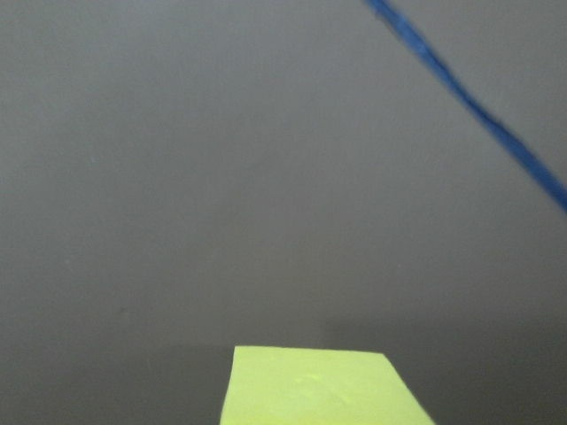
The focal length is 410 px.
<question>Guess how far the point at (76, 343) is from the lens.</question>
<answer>19 cm</answer>
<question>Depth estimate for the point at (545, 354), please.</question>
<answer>22 cm</answer>
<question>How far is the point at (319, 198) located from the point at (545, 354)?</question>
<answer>15 cm</answer>
